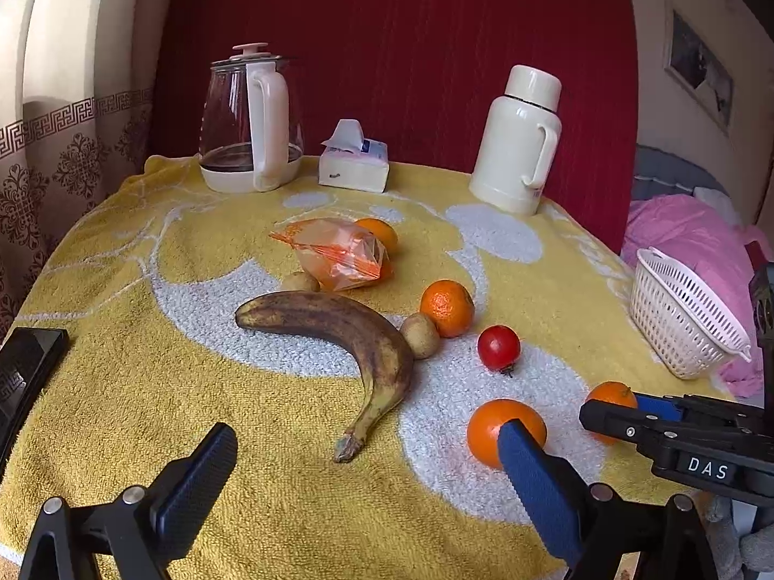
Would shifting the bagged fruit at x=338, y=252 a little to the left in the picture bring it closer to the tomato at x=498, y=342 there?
no
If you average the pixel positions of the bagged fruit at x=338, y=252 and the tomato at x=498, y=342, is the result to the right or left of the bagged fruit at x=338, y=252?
right
